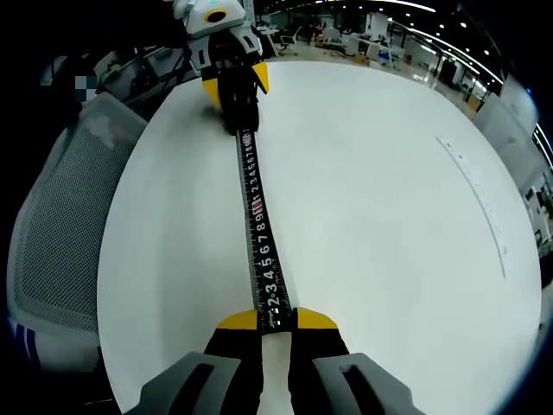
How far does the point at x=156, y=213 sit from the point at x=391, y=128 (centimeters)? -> 33.4
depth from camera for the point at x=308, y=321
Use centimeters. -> 8.8
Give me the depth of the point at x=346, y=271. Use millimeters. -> 136
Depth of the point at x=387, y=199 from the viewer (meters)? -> 0.162
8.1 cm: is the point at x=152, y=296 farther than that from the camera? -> Yes.
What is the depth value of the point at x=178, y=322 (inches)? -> 4.8
